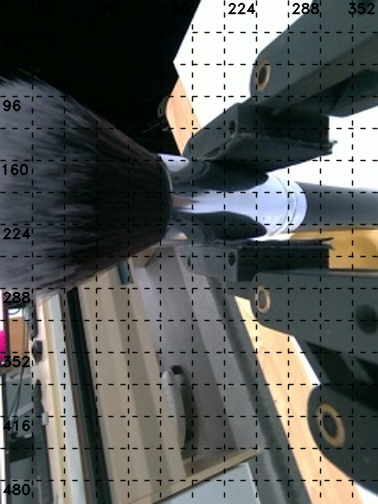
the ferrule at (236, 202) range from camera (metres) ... 0.09
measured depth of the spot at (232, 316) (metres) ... 1.51
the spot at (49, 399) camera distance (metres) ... 1.24
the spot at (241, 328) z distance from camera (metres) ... 1.46
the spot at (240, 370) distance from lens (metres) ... 1.48
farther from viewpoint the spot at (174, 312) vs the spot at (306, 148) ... spot at (174, 312)
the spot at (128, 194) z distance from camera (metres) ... 0.07
